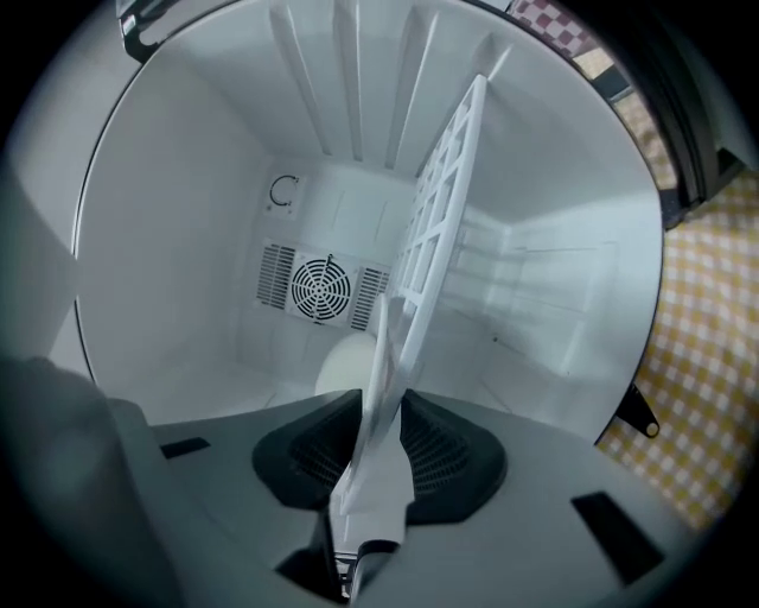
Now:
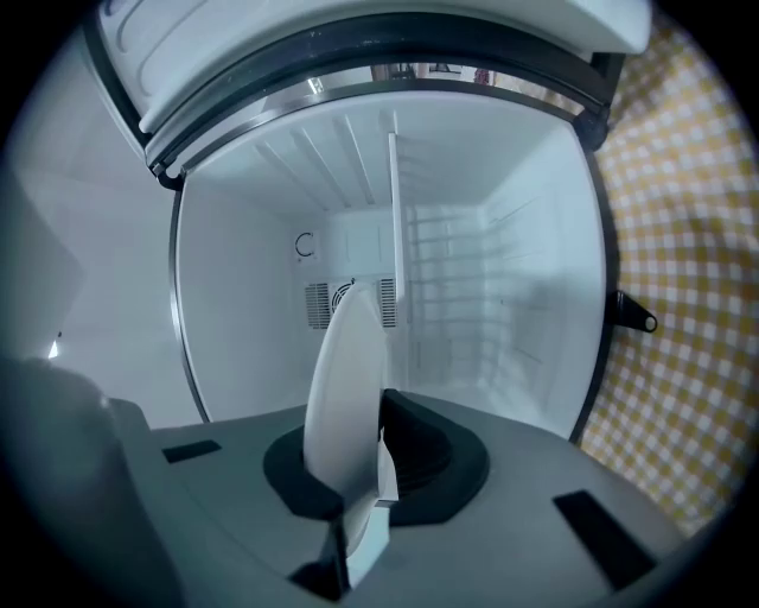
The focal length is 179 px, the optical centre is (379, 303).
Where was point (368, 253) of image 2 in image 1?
[361, 229]
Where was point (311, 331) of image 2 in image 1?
[257, 306]
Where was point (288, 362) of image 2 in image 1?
[219, 338]
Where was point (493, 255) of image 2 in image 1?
[504, 287]
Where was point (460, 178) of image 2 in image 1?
[514, 185]
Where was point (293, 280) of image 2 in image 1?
[252, 233]
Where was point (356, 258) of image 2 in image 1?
[344, 230]
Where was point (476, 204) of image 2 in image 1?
[505, 223]
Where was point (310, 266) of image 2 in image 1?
[280, 221]
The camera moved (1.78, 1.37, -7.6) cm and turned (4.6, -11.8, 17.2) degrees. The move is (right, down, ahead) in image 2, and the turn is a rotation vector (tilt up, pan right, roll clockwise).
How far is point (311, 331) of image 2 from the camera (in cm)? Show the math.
Match in image 1: (257, 306)
Lens distortion: too large to triangulate
Depth: about 33.8 cm
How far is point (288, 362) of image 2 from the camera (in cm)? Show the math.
Match in image 1: (219, 338)
Lens distortion: too large to triangulate
Depth: about 31.6 cm
